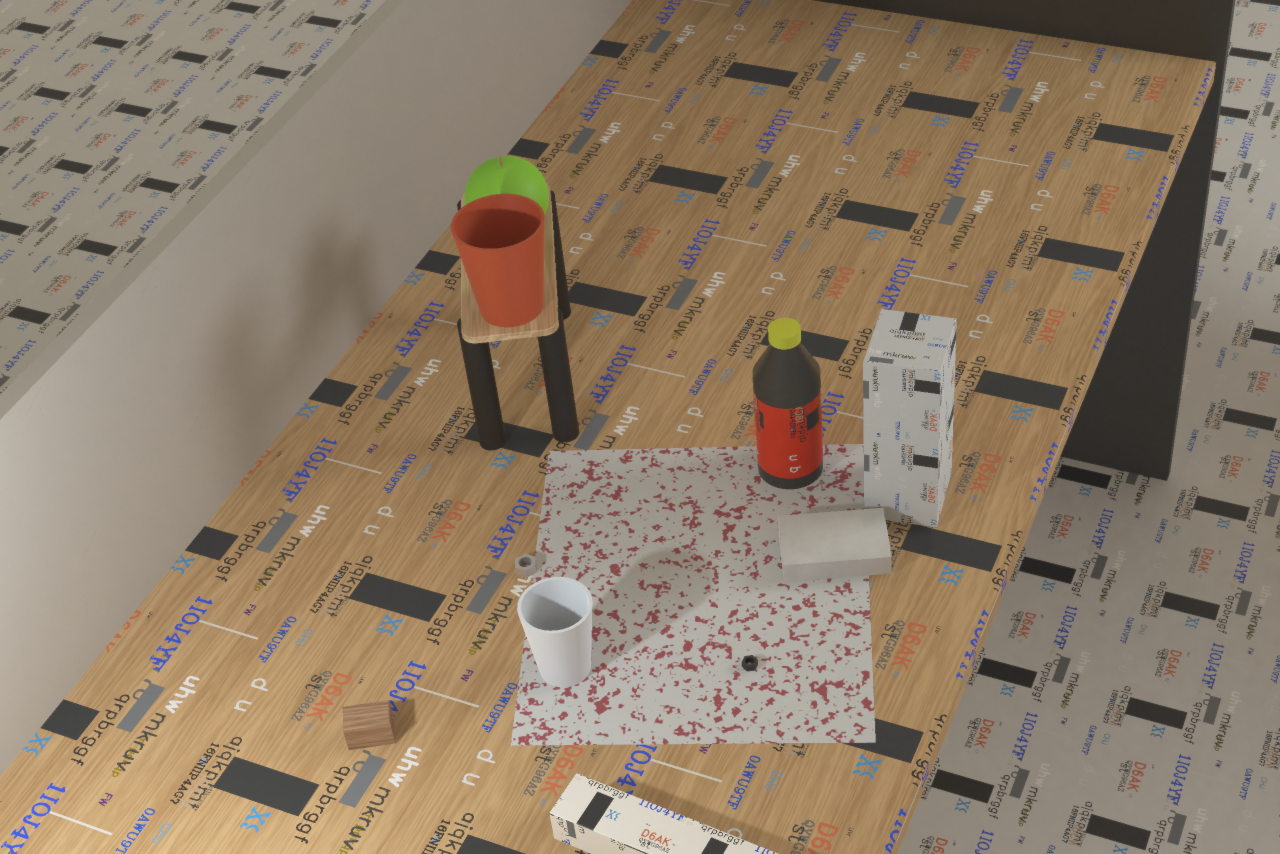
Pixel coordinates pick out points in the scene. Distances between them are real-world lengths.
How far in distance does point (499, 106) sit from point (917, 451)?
0.785m

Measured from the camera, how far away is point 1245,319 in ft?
10.158

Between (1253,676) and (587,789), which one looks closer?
(587,789)

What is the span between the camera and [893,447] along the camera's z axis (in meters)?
1.786

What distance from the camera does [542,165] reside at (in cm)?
233.3

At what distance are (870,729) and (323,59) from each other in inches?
101.63

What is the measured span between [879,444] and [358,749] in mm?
542

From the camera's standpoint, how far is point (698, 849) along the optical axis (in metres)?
1.555

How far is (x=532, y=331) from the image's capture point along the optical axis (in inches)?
73.17

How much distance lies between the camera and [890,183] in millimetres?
2248

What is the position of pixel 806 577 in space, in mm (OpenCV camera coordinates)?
(154, 139, 1803)

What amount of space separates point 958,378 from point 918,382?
0.281 metres

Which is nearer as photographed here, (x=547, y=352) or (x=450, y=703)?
(x=450, y=703)

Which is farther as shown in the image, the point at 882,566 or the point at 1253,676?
the point at 1253,676

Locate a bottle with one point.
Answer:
[788, 409]

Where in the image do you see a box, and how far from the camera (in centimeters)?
(834, 544), 180.4 centimeters

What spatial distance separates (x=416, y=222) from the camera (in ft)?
7.174

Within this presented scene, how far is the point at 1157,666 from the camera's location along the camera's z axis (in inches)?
102.36

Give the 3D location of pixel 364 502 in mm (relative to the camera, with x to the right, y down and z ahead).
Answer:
(-273, 75, 1933)
